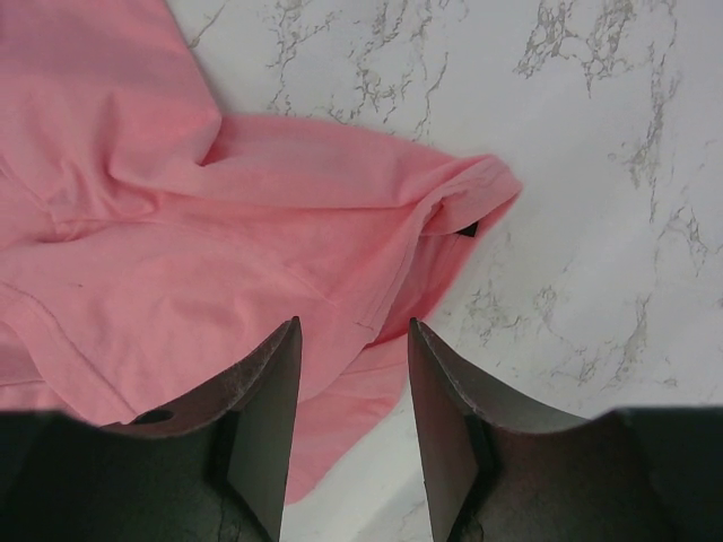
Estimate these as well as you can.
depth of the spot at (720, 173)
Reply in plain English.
Roughly 0.312 meters from the viewpoint.

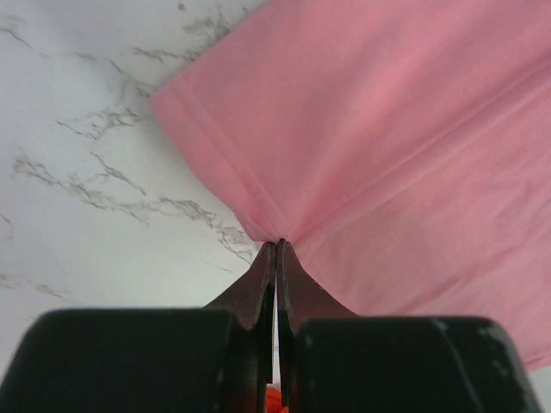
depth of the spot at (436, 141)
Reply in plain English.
Roughly 0.201 meters from the viewpoint.

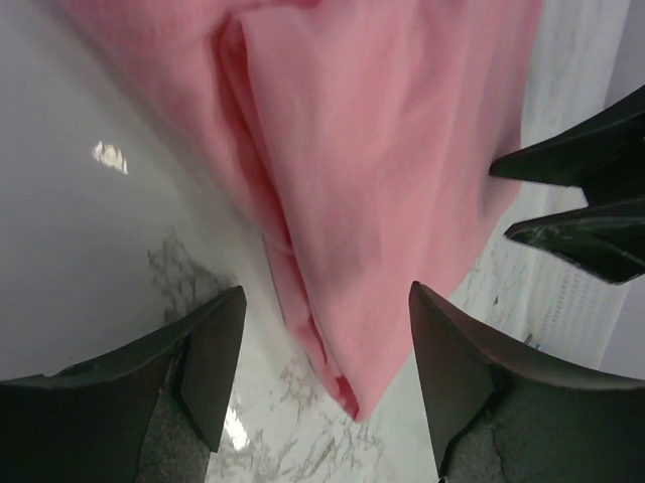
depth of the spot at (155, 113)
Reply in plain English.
Roughly 0.110 meters from the viewpoint.

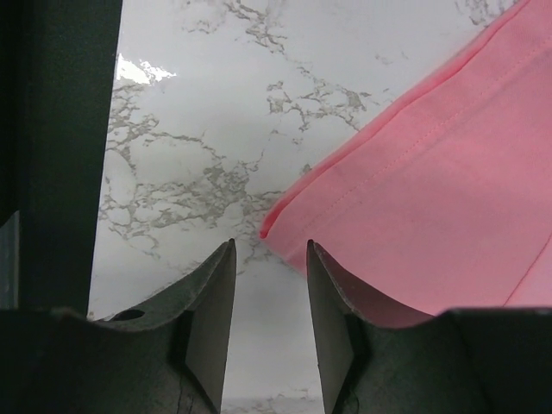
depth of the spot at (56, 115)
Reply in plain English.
Roughly 0.123 meters from the viewpoint.

